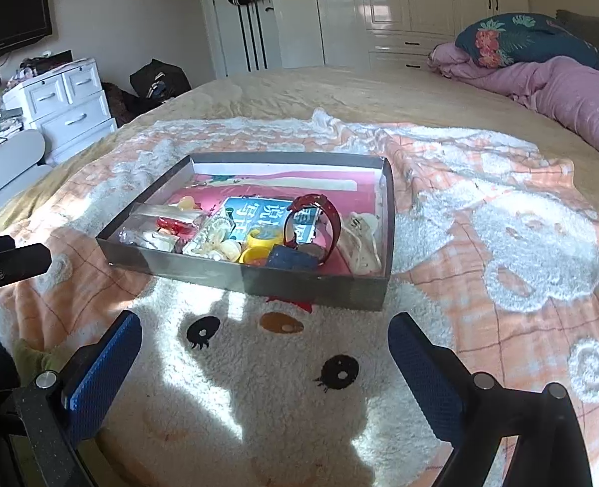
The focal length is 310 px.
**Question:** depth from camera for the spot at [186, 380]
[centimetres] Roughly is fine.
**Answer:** Around 20 cm.

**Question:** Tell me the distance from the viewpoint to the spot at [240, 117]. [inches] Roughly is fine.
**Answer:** Around 28 in.

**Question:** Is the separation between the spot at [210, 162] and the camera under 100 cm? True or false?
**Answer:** True.

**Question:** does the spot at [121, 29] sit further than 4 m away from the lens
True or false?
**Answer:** False.

